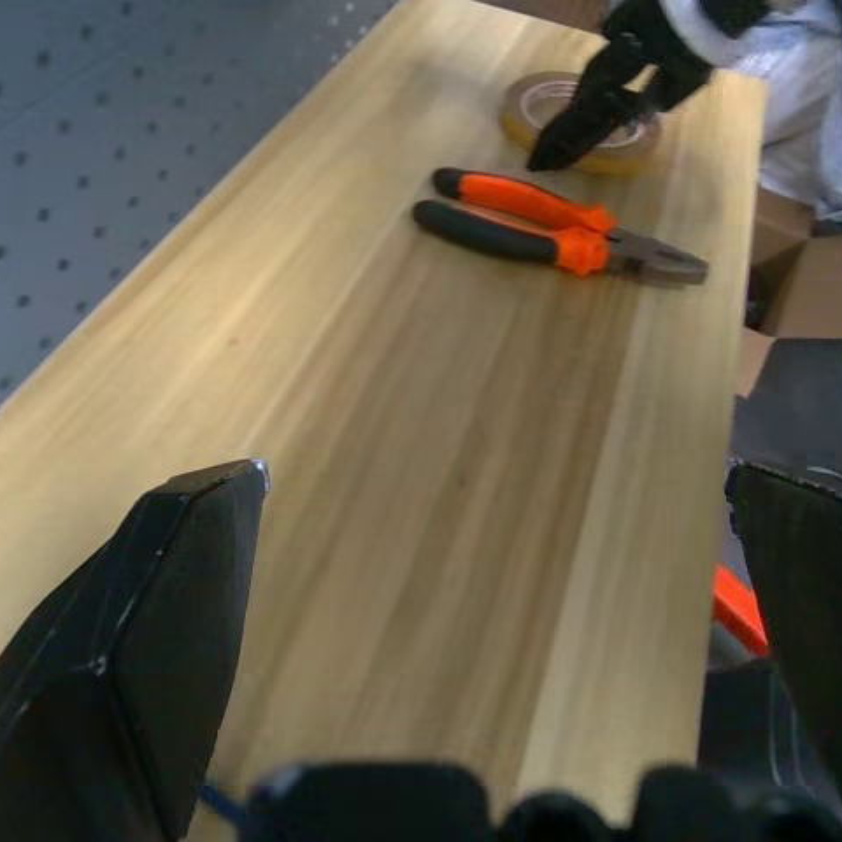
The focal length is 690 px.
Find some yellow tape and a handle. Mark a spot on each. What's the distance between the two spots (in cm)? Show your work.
Yellow tape: pixel (537, 97), depth ≈ 44.6 cm
Handle: pixel (514, 197), depth ≈ 37.3 cm
Difference in the image plane ≈ 9.3 cm
Depth difference = 44.6 − 37.3 = 7.3 cm
Straight-line distance = √(difference in the image plane² + depth difference²) = √(9.3² + 7.3²) = 11.8 cm
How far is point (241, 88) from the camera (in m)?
0.359
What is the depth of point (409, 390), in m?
0.302
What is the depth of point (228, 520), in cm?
8.6
